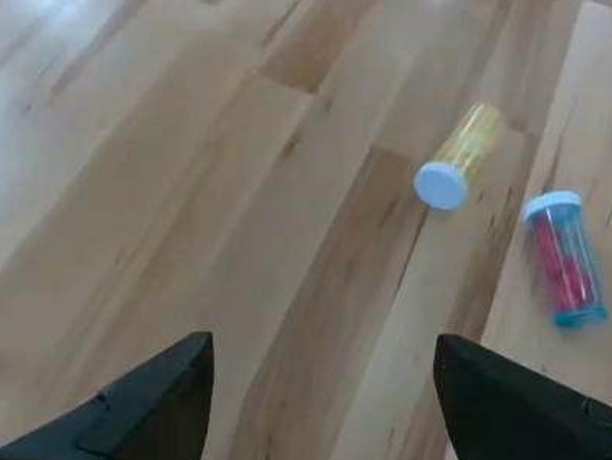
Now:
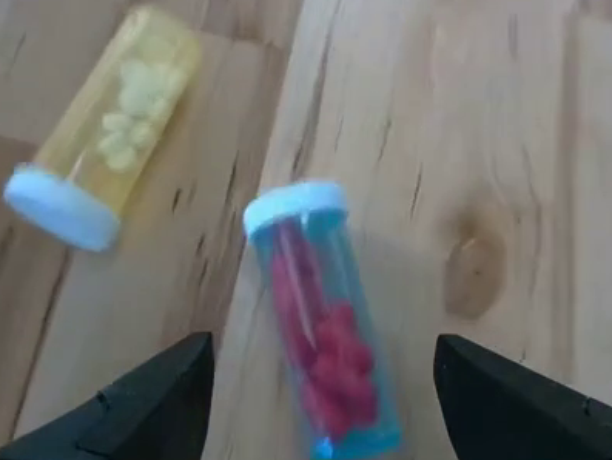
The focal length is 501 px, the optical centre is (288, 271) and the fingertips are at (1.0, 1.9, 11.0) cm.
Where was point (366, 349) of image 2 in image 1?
[587, 276]
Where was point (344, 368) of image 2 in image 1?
[577, 279]
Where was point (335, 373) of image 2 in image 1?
[572, 280]
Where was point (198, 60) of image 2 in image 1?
[499, 134]
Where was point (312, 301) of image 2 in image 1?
[559, 250]
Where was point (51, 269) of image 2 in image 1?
[418, 217]
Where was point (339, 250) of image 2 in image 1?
[571, 233]
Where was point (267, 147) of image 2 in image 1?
[528, 181]
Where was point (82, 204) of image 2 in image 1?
[461, 180]
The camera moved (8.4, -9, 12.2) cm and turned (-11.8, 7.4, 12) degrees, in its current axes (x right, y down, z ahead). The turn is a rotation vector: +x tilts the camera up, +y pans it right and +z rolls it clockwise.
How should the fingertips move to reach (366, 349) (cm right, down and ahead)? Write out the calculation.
In image 1: (587, 276)
Lens distortion: small
Without the rotation = (587, 276) rotated by (11.8, -7.4, -12) degrees = (497, 121)
Shift in y = 121 - 349 = -228 px
Pixels from centre = 121 - 271 = -150 px
Depth = (focal length × move down - pixels from centre × move ahead) / shift = (501 × (-9) - (-150) × 12.2) / (-228) = (-4509 - (-1830)) / (-228) = -2679 / (-228) = 11.8 cm
Right of the camera = (x - centre x) × depth / focal length = (366 - 288) × 11.8 / 501 = 1.8 cm
Down from the camera = (y - centre y) × depth / focal length = (349 - 271) × 11.8 / 501 = 1.8 cm
Offset = (right, down, depth) - fingertips = (1.8, 1.8, 11.8) - (1.0, 1.9, 11.0) = (0.8, -0.1, 0.8) cm
Between the fingers? maybe
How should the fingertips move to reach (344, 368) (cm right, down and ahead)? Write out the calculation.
In image 1: (577, 279)
Lens distortion: small
Without the rotation = (577, 279) rotated by (11.8, -7.4, -12) degrees = (489, 126)
Shift in y = 126 - 368 = -242 px
Pixels from centre = 126 - 271 = -145 px
Depth = (focal length × move down - pixels from centre × move ahead) / shift = (501 × (-9) - (-145) × 12.2) / (-242) = (-4509 - (-1769)) / (-242) = -2740 / (-242) = 11.3 cm
Right of the camera = (x - centre x) × depth / focal length = (344 - 288) × 11.3 / 501 = 1.3 cm
Down from the camera = (y - centre y) × depth / focal length = (368 - 271) × 11.3 / 501 = 2.2 cm
Offset = (right, down, depth) - fingertips = (1.3, 2.2, 11.3) - (1.0, 1.9, 11.0) = (0.3, 0.3, 0.3) cm
Between the fingers? yes
